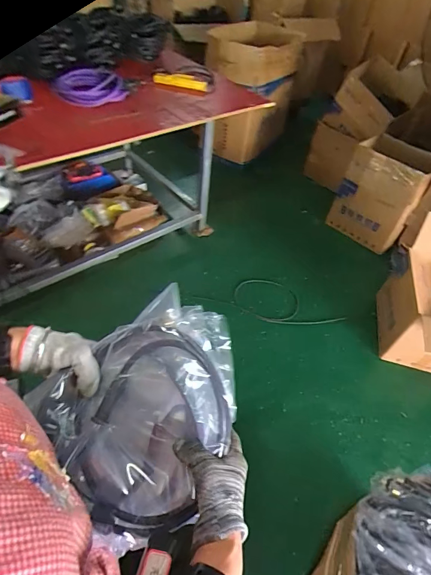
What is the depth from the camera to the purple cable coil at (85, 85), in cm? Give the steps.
Edges: (52, 87), (127, 88)
Real size across the line of sight ≈ 30.2 cm
Size in the image = √((127 - 52)² + (88 - 87)²) = 75 px
Focal length ≈ 340 px
Depth = focal length × real size / size in the image = 340 × 30.2 / 75 = 136.9 cm
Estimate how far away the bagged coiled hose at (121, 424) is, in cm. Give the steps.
Edges: (58, 460), (229, 329)
Real size across the line of sight ≈ 26.6 cm
Size in the image = √((229 - 58)² + (460 - 329)²) = 215 px
Depth = focal length × real size / size in the image = 340 × 26.6 / 215 = 42.1 cm
